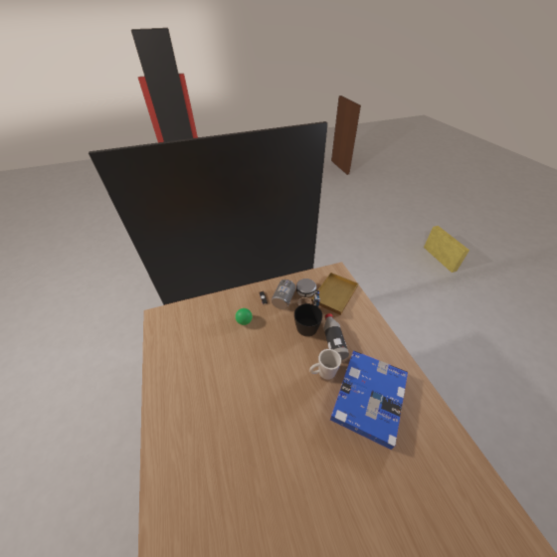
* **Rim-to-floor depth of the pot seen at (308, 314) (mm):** 76
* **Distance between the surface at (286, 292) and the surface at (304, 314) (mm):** 112
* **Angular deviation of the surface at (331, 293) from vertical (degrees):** 90
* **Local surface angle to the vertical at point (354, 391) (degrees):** 90
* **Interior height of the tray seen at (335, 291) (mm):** 18
